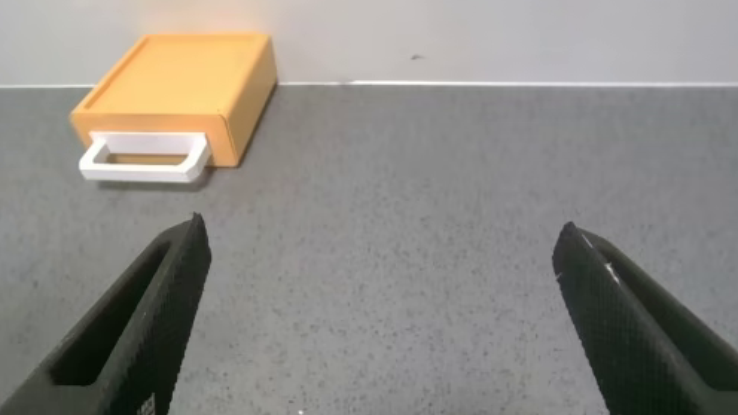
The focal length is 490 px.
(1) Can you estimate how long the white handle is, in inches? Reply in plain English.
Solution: around 6.0 inches
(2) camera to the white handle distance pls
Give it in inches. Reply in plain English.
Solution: Its depth is about 22.6 inches.
